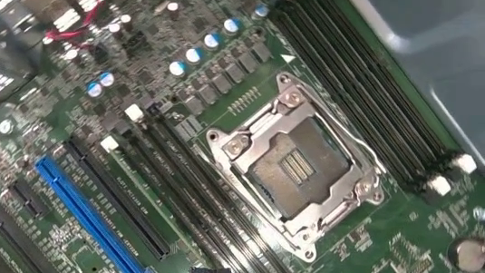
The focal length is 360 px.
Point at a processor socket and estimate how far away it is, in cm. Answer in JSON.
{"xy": [292, 161], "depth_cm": 22.1}
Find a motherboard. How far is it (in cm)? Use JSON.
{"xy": [227, 123], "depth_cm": 22.0}
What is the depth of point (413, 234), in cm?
22.7
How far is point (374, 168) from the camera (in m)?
0.221
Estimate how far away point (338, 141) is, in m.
0.217
